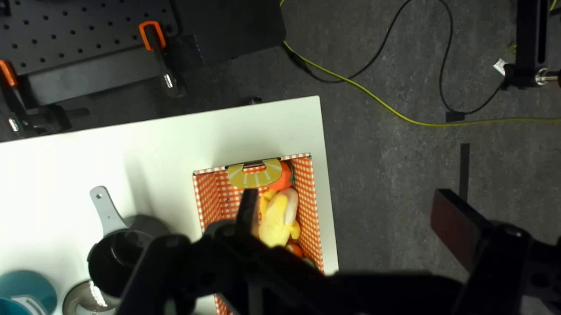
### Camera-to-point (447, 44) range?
The camera is 140.5 cm from point (447, 44).

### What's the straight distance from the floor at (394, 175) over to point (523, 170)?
Close to 69.1 cm.

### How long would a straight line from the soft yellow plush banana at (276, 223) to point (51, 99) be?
I get 39.7 cm.

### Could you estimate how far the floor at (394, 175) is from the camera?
Approximately 149.4 cm.

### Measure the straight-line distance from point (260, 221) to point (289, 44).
The distance is about 93.9 cm.

